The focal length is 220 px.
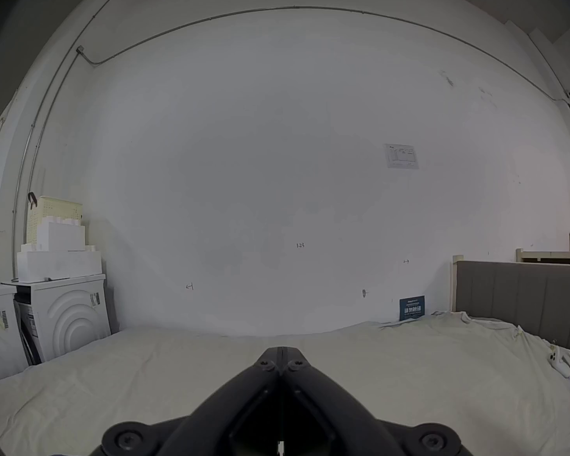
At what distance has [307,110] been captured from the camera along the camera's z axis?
1260 mm

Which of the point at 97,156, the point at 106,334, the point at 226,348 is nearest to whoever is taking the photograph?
the point at 226,348

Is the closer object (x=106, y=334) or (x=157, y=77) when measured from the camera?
(x=106, y=334)

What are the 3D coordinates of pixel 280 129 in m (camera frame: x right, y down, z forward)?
(-0.025, -0.592, 1.250)

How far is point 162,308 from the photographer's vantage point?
1.139 meters

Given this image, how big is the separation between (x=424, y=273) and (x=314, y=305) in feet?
2.260

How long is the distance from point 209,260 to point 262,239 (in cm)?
31.7

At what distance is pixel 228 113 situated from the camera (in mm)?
1275

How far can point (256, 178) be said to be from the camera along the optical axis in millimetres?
1216

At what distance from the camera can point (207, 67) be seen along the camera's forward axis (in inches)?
52.73

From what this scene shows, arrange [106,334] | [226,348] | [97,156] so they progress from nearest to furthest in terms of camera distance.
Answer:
[226,348], [106,334], [97,156]

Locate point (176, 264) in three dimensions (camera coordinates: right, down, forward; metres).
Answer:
(-0.629, 0.201, 1.172)

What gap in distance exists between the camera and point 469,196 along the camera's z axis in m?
1.168

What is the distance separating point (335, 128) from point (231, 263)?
0.993m

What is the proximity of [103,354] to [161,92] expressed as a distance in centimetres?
172.7

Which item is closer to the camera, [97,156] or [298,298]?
[298,298]

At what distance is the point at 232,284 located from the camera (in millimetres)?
1146

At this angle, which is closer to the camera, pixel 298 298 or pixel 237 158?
pixel 298 298

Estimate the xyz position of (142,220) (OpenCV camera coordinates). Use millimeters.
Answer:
(-894, -68, 1213)

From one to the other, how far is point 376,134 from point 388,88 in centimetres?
44.7

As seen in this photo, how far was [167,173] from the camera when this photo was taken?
4.068ft

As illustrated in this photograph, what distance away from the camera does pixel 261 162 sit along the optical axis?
122.7 cm

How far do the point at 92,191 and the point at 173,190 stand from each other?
30.92 inches
